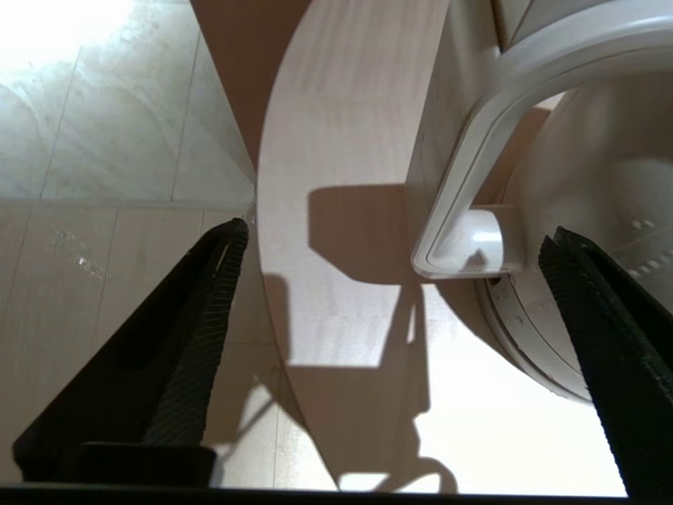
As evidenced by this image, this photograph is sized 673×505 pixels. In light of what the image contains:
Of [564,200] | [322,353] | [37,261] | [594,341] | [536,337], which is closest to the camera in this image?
[594,341]

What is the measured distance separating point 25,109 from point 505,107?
5.248ft

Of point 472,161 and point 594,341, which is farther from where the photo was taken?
point 472,161

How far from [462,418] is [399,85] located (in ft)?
0.648

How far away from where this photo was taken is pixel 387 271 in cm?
23.9

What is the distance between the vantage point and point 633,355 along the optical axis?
0.271ft

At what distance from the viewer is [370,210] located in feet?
0.836

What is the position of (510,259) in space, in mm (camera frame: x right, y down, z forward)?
(66, 3, 171)

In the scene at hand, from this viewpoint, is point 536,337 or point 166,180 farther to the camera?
point 166,180

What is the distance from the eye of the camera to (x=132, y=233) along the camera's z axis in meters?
1.228

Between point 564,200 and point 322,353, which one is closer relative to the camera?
point 564,200

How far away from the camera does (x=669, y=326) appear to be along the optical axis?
85 millimetres

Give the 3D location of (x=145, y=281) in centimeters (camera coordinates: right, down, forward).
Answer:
(-48.3, 7.5, 117.9)

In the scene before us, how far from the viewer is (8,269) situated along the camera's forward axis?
1.205 metres

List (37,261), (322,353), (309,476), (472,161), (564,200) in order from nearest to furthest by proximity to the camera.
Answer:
(472,161), (564,200), (322,353), (309,476), (37,261)

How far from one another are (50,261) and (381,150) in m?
1.215

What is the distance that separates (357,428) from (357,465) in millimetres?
16

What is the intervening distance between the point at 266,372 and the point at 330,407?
2.944ft

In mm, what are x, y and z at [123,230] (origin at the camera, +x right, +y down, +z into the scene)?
(-561, -58, 1231)

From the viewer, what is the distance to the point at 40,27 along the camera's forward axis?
143.4 centimetres

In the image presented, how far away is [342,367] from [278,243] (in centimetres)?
7.4

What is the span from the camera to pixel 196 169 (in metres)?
1.284

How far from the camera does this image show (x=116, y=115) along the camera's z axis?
1.342 m
